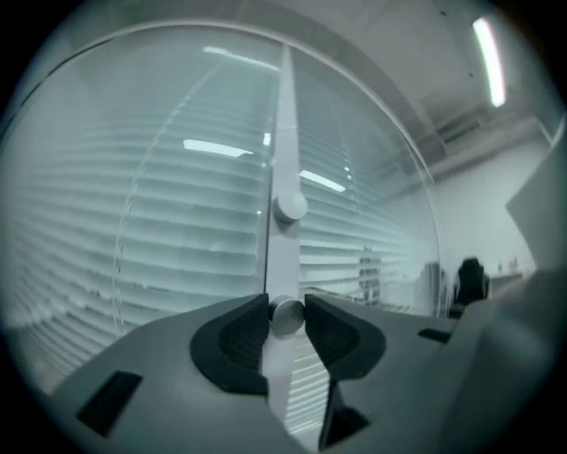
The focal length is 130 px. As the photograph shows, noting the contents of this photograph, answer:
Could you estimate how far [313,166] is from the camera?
211 mm

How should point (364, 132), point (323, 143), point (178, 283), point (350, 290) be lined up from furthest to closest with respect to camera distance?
point (364, 132) → point (323, 143) → point (350, 290) → point (178, 283)

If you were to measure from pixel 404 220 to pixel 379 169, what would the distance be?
0.188 m

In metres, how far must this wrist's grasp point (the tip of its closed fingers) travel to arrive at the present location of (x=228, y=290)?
0.067

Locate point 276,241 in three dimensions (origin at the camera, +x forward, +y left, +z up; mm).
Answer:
(118, 7, -13)

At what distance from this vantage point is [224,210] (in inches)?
5.37

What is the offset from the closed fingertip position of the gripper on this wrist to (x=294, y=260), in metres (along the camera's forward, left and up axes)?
(0.006, -0.001, 0.024)

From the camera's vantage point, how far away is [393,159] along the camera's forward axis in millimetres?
460

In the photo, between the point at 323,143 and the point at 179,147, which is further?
the point at 323,143

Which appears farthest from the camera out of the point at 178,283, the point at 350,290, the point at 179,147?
the point at 350,290

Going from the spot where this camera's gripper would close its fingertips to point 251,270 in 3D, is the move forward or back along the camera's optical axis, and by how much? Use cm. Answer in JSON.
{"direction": "forward", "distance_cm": 2.5}

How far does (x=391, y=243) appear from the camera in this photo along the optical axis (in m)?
0.285

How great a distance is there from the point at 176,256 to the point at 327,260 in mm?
185

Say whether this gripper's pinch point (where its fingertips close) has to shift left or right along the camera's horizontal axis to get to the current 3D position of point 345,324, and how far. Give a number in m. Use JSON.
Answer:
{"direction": "right", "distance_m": 0.024}

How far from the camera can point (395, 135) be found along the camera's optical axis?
0.665 m

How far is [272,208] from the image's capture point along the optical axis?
126 millimetres

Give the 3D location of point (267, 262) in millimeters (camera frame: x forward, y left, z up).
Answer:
(110, 14, -30)

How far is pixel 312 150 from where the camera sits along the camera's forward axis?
0.719 ft

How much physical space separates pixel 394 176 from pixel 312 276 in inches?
19.86

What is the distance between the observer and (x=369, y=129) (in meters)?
0.420

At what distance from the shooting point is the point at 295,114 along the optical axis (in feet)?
0.562

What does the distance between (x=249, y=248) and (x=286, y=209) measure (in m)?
0.058

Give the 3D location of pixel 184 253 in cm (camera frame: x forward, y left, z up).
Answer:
(11.1, 9.7, -2.5)

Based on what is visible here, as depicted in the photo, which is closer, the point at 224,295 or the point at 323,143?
the point at 224,295

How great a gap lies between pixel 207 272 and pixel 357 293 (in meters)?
0.230

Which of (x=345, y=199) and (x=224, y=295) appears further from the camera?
(x=345, y=199)

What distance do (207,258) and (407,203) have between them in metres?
0.626
